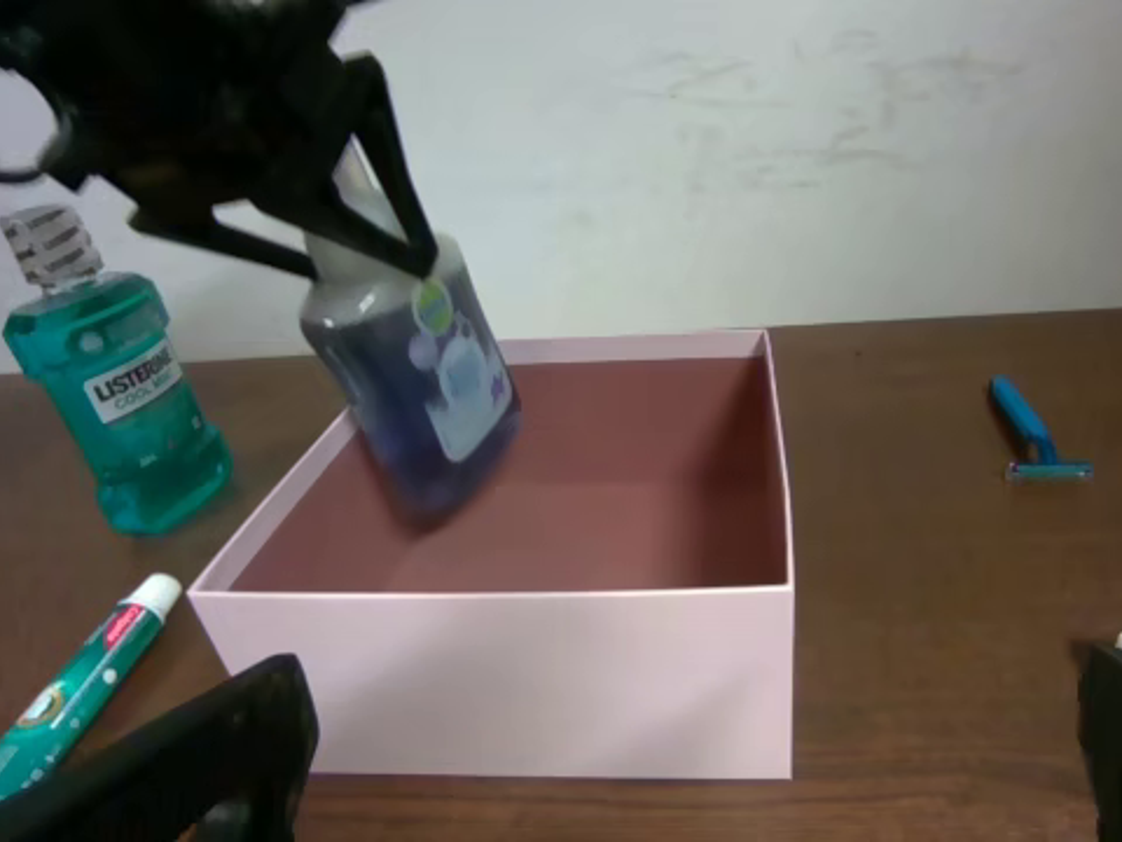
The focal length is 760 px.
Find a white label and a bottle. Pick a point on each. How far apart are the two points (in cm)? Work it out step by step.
White label: at (134, 384), depth: about 40.2 cm
Bottle: at (87, 337), depth: about 38.2 cm
Difference across the image: about 2.5 cm
Depth difference = 40.2 - 38.2 = 2.0 cm
Straight-line distance = sqrt(difference across the image^2 + depth difference^2) = sqrt(2.5^2 + 2.0^2) = 3.2 cm
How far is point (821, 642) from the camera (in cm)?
32.4
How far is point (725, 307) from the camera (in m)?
0.62
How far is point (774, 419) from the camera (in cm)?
31.8
